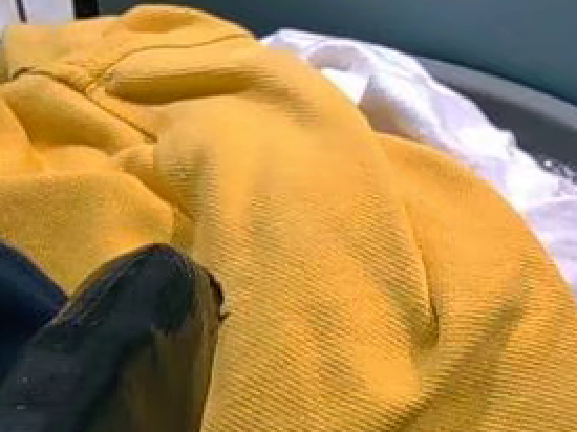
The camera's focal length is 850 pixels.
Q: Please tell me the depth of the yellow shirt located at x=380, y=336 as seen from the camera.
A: 0.144m.
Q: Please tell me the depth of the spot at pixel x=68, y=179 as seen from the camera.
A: 0.182m.
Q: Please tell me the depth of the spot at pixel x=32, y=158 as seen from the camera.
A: 0.202m.
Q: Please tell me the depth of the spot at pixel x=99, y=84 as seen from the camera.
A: 0.213m.
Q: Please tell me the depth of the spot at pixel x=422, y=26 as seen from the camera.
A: 0.277m.
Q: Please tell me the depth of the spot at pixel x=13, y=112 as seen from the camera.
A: 0.212m.
